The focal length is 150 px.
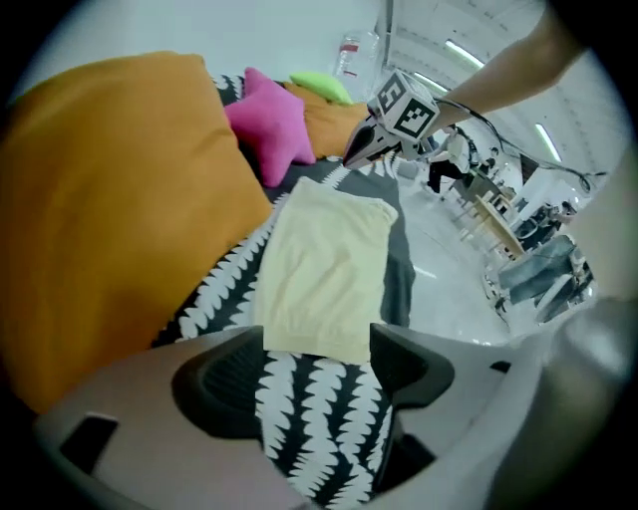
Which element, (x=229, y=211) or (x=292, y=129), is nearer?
(x=229, y=211)

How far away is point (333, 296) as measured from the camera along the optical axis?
0.677 feet

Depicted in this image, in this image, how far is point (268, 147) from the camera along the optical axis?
0.337m

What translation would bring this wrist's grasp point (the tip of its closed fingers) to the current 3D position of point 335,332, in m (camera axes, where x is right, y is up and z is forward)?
(0.017, -0.050, 0.075)

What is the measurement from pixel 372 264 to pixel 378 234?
7.6 cm

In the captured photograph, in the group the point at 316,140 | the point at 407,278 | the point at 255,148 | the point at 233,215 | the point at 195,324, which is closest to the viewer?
the point at 195,324

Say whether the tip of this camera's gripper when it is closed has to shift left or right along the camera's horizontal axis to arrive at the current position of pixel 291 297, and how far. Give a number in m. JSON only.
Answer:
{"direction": "left", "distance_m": 0.041}

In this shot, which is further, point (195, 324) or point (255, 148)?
point (255, 148)

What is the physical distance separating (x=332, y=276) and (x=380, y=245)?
12.5 cm

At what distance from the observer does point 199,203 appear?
14.4cm

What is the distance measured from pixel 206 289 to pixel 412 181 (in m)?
2.602

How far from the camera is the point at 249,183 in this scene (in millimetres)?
221

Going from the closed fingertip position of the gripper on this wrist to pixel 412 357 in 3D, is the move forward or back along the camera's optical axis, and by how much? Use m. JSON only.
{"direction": "back", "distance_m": 0.062}

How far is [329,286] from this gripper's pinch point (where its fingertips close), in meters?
0.103

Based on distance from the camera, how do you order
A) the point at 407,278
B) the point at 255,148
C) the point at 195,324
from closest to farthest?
1. the point at 195,324
2. the point at 407,278
3. the point at 255,148

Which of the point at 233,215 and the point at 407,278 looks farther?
the point at 407,278

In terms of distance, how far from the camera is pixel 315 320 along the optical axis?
0.606 feet

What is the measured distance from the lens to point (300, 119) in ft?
1.191

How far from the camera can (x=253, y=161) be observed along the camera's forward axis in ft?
1.221

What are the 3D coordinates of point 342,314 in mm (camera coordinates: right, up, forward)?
(35, -83, 196)

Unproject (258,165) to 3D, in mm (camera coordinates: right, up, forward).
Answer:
(-159, 243, 370)

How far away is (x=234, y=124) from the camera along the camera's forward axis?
265 millimetres

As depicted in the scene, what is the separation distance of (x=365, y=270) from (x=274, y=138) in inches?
15.09

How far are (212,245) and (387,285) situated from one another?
11.47 inches

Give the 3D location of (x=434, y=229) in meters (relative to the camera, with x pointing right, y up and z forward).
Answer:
(1.166, 0.237, 1.272)

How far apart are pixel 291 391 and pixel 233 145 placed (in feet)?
1.131

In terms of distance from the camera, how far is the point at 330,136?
499 millimetres
